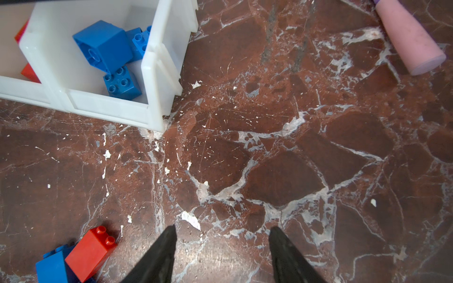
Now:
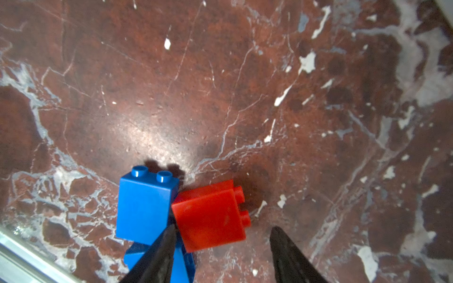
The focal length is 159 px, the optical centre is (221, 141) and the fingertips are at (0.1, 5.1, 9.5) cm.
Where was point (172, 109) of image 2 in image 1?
[59, 212]
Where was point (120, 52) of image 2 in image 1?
[29, 203]
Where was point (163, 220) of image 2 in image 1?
[64, 275]
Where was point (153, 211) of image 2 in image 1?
[57, 270]
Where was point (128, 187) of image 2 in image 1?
[40, 266]
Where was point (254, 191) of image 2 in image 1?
[114, 224]
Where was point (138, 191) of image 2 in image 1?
[46, 264]
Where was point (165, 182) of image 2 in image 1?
[61, 250]
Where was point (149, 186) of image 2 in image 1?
[50, 257]
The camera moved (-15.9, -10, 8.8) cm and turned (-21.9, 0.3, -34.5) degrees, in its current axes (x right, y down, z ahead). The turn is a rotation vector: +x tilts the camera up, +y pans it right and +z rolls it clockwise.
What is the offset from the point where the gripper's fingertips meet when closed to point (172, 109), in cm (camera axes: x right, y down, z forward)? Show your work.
Same point in image 1: (59, 212)
Lens distortion: small
Corrected for the turn = (59, 212) rotated by (21.9, -0.3, 34.5) degrees = (60, 46)
Parallax in x = 60 − 172 = -112 px
Pixels from centre = 60 − 221 = -161 px
Depth = (focal length × move right − pixels from centre × move ahead) ÷ parallax = (159 × (-15.9) − (-161) × 8.8) ÷ (-112) = (-2528.1 − (-1416.8)) ÷ (-112) = -1111.3 ÷ (-112) = 9.9 cm
Right of the camera = (x − centre x) × depth ÷ focal length = (172 − 221) × 9.9 ÷ 159 = -3.1 cm
Down from the camera = (y − centre y) × depth ÷ focal length = (109 − 141) × 9.9 ÷ 159 = -2.0 cm
Offset = (right, down, depth) − fingertips = (-3.1, -2.0, 9.9) − (0.1, 5.1, 9.5) = (-3.2, -7.1, 0.4) cm
Between the fingers? no
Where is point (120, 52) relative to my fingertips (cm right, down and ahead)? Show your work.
Same point in image 1: (29, 203)
Lens distortion: small
Corrected for the turn = (29, 203) rotated by (21.9, -0.3, 34.5) degrees = (31, 17)
Parallax in x = 31 − 120 = -89 px
Pixels from centre = 31 − 221 = -190 px
Depth = (focal length × move right − pixels from centre × move ahead) ÷ parallax = (159 × (-15.9) − (-190) × 8.8) ÷ (-89) = (-2528.1 − (-1672)) ÷ (-89) = -856.1 ÷ (-89) = 9.6 cm
Right of the camera ≈ -6.2 cm
Down from the camera ≈ -5.1 cm
Offset = (right, down, depth) − fingertips = (-6.2, -5.1, 9.6) − (0.1, 5.1, 9.5) = (-6.3, -10.2, 0.1) cm
Between the fingers? no
